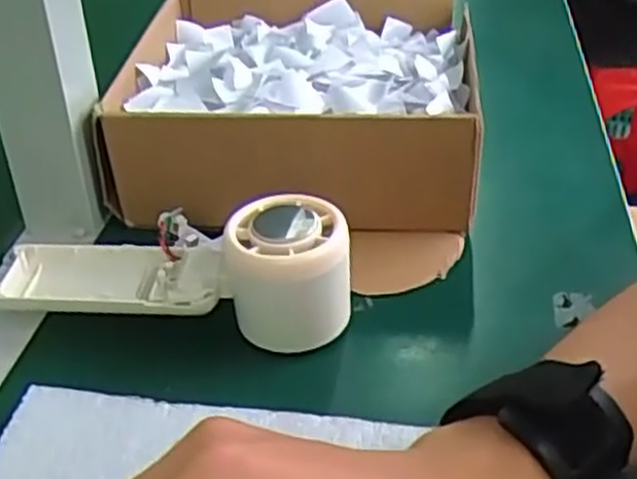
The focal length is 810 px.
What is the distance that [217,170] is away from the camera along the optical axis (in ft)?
1.415

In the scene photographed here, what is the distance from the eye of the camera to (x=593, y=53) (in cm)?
130.5

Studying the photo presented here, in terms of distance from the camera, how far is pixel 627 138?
69.85 inches

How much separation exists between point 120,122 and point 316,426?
19.0 cm

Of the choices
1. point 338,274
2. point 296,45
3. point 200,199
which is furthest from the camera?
point 296,45

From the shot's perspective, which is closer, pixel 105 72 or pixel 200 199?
pixel 200 199

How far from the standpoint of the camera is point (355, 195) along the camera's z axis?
17.06 inches

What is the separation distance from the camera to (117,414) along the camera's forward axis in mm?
328

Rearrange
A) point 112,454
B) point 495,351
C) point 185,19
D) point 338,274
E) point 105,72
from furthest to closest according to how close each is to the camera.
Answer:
point 105,72 > point 185,19 > point 495,351 > point 338,274 > point 112,454

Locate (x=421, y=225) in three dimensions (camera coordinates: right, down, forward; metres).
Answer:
(0.056, -0.008, 0.439)

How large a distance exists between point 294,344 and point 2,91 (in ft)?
0.637

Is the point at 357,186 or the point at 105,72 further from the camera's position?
the point at 105,72

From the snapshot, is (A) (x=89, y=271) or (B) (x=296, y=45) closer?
(A) (x=89, y=271)

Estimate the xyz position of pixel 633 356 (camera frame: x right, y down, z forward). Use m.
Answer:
(0.115, 0.043, 0.292)

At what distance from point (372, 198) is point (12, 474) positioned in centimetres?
22.1

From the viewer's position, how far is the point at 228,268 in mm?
364

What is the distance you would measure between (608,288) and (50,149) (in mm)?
297

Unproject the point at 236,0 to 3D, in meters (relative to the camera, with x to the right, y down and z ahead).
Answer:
(-0.058, -0.169, 0.571)

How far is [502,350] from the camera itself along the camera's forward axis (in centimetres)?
39.6

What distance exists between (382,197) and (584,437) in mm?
208

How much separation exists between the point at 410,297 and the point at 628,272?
115 millimetres

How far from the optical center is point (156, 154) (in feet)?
1.396

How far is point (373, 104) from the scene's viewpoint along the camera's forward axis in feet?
1.477
